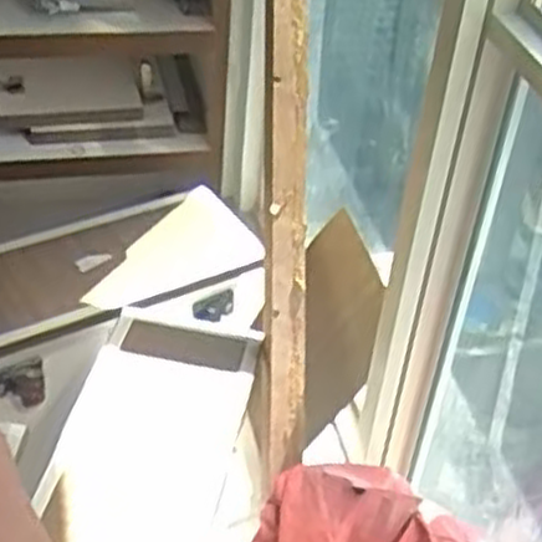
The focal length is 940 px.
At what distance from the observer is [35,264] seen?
54.09 inches

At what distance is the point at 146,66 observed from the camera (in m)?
1.516

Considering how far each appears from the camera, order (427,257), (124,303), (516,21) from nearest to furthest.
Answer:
(516,21) < (124,303) < (427,257)

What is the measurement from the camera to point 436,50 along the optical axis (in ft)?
4.015

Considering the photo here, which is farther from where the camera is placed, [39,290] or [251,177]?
[251,177]

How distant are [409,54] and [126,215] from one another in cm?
50.9

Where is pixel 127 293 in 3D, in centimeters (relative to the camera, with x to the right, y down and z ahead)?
(-19.9, 3.2, 131.7)

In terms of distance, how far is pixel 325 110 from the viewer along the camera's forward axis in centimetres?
166.9

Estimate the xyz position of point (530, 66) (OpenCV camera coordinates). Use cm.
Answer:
(26.1, -20.6, 93.3)

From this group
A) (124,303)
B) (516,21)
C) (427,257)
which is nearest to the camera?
(516,21)

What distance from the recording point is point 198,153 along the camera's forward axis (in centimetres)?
153.7

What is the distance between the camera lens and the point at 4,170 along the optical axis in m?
1.526

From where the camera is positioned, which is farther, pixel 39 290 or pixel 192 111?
pixel 192 111

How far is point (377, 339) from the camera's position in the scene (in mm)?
1654

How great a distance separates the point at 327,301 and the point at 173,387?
1.775ft

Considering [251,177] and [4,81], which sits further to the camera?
[251,177]

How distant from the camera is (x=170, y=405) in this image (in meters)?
1.253

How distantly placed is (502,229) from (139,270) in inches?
23.07

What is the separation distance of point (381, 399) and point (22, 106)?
2.561 ft

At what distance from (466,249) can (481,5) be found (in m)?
0.394

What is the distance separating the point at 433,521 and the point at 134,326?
0.468 m

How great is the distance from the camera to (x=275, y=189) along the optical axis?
1.186 meters

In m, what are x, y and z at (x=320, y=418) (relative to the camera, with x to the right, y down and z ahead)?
(0.086, 0.257, 1.656)
